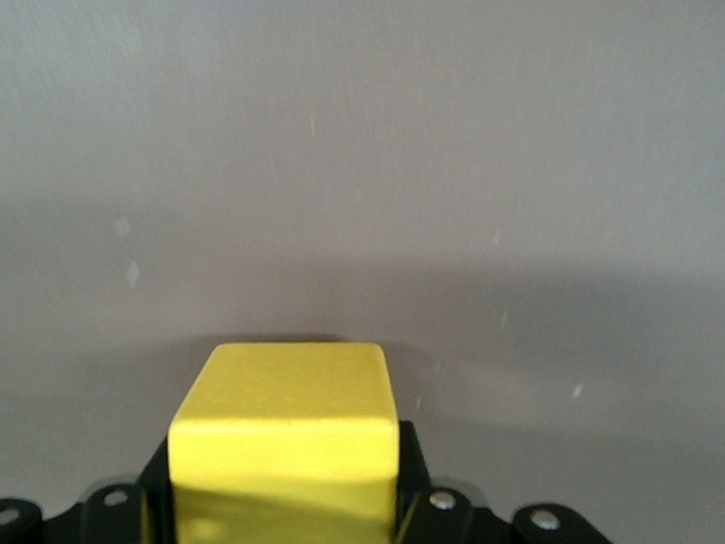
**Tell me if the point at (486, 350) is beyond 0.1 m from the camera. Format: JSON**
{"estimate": true}

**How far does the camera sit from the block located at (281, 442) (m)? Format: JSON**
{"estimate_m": 0.121}

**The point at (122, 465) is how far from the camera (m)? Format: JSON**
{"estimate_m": 0.183}

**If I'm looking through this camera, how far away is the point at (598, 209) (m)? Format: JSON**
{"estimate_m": 0.176}

